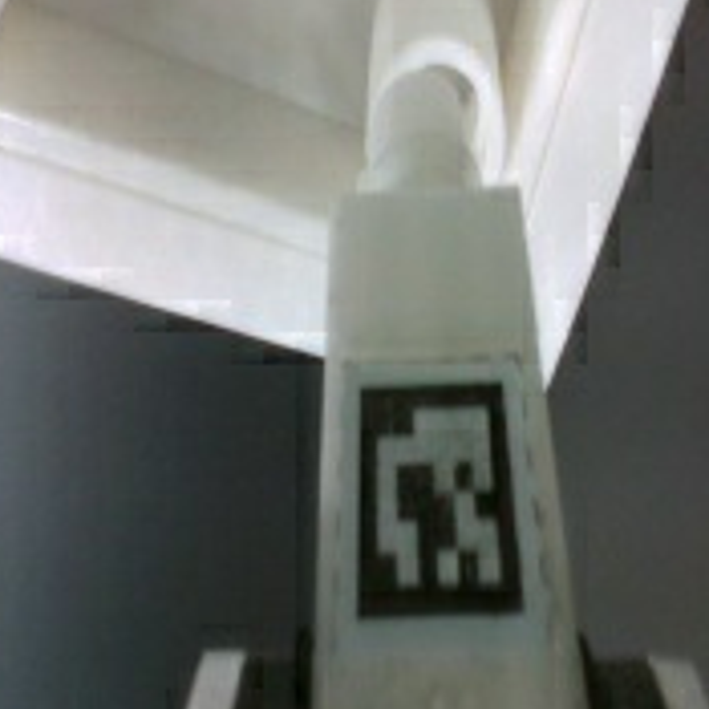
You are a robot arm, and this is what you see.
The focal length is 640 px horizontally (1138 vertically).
Compare the depth of the spot at pixel [318, 350] and the spot at pixel [690, 488]. Which is farther? The spot at pixel [690, 488].
Compare the depth of the spot at pixel [241, 342] and the spot at pixel [338, 151]. Which is farther? The spot at pixel [241, 342].
Compare the depth of the spot at pixel [30, 390] and the spot at pixel [451, 62]. Which is farther? The spot at pixel [30, 390].
How far do you reckon the spot at pixel [451, 62] is from the spot at pixel [629, 228]? 8.1cm.
Say the depth of the spot at pixel [629, 228]. 19.4cm.
